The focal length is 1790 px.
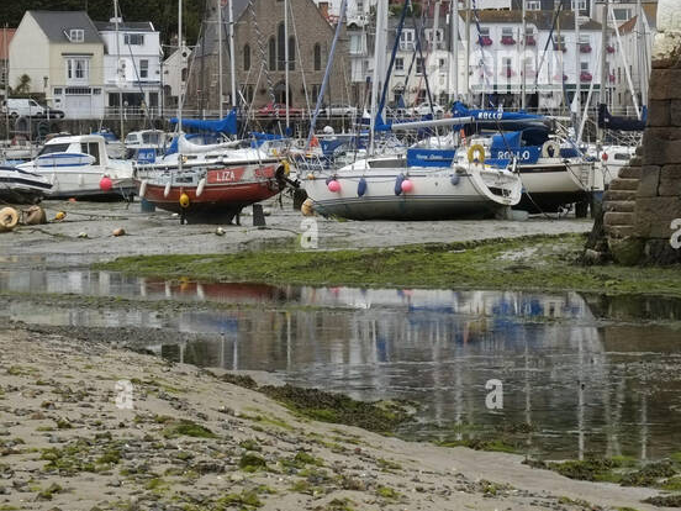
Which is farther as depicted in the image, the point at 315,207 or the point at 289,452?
the point at 315,207

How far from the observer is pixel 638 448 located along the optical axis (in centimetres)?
1537

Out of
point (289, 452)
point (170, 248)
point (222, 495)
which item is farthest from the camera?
point (170, 248)

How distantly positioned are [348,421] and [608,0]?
4810cm

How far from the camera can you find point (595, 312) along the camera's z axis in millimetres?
26177

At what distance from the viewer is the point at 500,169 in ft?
168

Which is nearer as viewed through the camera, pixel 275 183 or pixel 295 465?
pixel 295 465

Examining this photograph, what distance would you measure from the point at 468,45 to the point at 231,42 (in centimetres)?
1707

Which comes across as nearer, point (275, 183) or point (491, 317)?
point (491, 317)

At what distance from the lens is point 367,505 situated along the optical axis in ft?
35.4

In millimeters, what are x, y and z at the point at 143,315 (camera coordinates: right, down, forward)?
(-2998, 903, 27975)

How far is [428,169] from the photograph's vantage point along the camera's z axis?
5055 cm

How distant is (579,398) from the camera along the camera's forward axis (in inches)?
723

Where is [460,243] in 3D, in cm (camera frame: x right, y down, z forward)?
(256, -24, 3821)

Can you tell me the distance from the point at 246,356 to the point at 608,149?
40.0m

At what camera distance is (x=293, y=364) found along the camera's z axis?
21.5m

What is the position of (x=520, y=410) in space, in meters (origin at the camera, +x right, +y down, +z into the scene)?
(1.77, 1.52, 17.72)

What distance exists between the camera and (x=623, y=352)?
21683mm

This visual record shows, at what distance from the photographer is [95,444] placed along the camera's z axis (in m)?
12.0

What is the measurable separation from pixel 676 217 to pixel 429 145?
2688 cm

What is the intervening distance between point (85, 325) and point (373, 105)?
31461 millimetres

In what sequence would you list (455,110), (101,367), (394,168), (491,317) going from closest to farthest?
1. (101,367)
2. (491,317)
3. (394,168)
4. (455,110)

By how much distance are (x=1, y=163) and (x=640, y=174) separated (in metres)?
51.0
